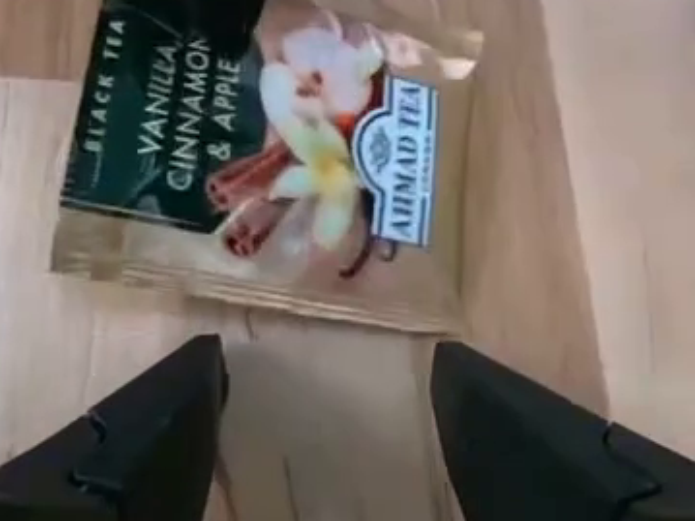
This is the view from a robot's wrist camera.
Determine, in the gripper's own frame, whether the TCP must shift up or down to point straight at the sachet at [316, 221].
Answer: Go up.
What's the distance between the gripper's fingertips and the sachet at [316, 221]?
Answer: Around 2.7 centimetres, I'd say.
